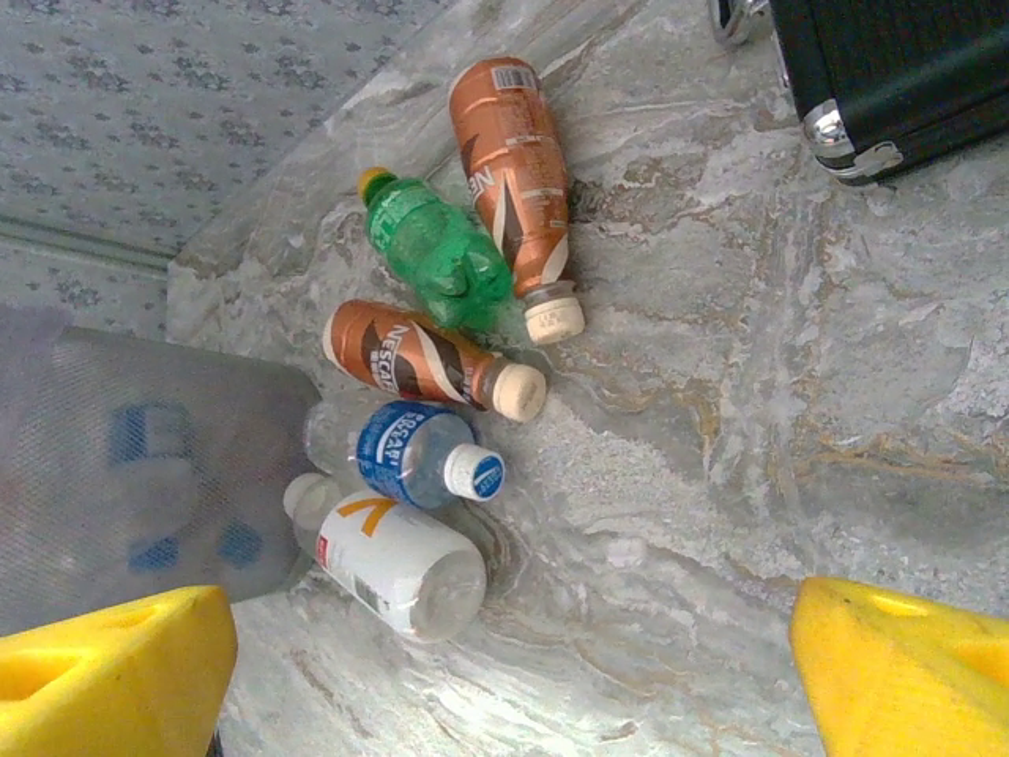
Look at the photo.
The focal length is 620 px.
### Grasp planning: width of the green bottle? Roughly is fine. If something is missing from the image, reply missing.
0.06 m

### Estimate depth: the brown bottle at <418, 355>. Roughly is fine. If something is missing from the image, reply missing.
0.38 m

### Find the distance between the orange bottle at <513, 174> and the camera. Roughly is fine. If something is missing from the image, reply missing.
0.34 m

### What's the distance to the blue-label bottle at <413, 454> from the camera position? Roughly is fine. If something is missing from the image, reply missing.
0.36 m

